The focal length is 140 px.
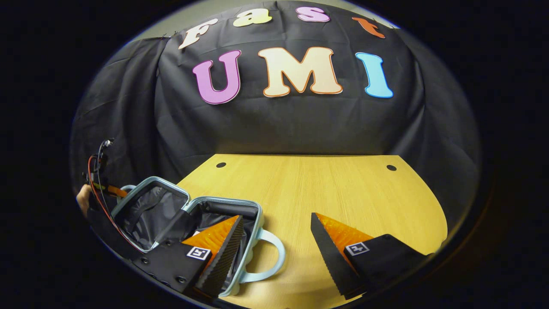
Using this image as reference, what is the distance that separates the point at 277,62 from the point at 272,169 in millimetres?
569

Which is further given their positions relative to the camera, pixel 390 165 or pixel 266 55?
pixel 390 165

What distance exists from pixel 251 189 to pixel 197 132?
522mm

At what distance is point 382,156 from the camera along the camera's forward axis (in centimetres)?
62.7

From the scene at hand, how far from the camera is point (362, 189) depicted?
16.90 inches

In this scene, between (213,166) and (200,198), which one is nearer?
(200,198)

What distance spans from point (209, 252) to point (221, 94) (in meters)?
0.706

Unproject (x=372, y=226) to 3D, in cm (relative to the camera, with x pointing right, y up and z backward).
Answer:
(28.4, -22.4, -27.4)

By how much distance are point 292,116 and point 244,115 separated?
0.232 m

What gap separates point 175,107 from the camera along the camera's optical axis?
62.4 centimetres

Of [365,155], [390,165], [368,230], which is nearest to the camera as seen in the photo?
[368,230]

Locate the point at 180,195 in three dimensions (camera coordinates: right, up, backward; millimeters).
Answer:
(-326, -144, -376)

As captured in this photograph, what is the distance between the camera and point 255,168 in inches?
24.72

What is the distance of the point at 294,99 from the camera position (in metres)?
0.572

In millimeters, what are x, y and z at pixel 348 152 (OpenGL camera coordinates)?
(392, 32, -662)

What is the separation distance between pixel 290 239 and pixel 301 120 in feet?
1.809

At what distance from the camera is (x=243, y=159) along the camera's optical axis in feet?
2.360

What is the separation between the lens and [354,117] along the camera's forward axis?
0.564 m

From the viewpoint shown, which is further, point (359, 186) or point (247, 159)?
point (247, 159)

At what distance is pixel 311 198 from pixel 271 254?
0.811 ft

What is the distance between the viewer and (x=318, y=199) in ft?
1.373

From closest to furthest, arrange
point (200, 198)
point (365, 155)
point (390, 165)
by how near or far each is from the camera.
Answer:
point (200, 198)
point (390, 165)
point (365, 155)

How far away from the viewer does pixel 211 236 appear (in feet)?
0.313
